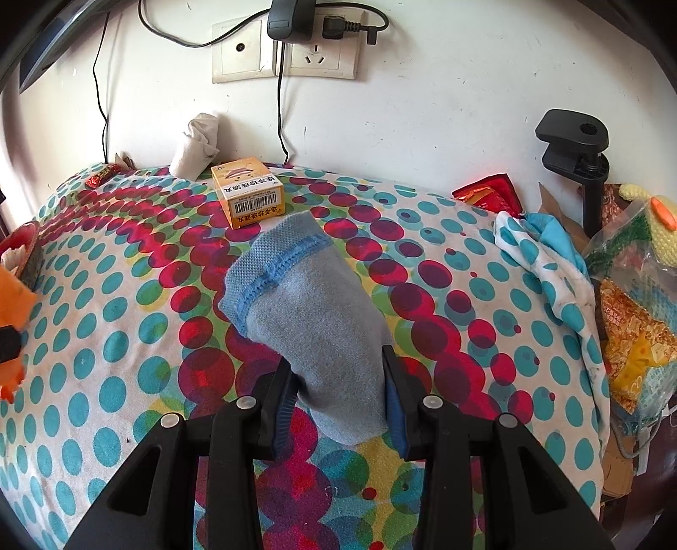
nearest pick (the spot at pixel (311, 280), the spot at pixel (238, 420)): The spot at pixel (238, 420)
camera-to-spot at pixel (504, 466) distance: 42 millimeters
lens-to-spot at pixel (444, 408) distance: 68 millimeters
